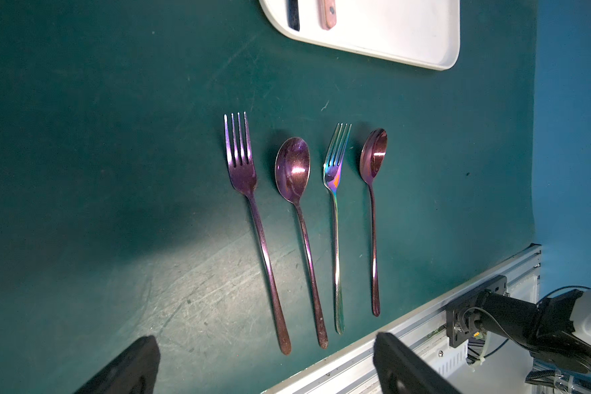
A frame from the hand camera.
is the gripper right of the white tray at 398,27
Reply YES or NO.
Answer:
NO
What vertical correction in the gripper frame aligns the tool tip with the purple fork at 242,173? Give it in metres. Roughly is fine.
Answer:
up: 0.02 metres
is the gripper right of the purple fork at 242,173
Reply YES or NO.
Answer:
YES
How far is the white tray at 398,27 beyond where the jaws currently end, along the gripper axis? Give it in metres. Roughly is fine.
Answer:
0.26 metres
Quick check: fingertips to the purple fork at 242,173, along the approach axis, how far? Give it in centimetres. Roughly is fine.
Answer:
12 centimetres
